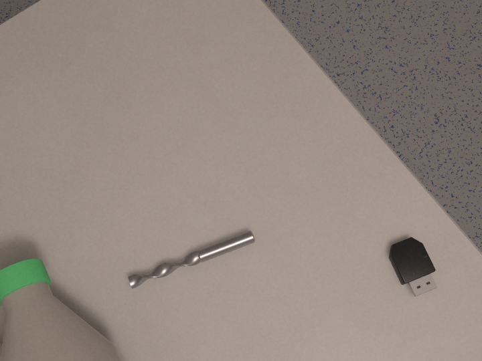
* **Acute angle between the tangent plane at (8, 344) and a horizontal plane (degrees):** 45°
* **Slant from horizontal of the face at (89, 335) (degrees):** 67°
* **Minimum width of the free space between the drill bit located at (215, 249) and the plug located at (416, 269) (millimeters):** 81 millimetres
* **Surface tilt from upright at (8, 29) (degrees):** 90°
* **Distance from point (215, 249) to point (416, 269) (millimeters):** 118 millimetres
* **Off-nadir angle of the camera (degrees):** 17°
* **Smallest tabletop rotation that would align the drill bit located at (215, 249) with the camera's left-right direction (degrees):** 21°
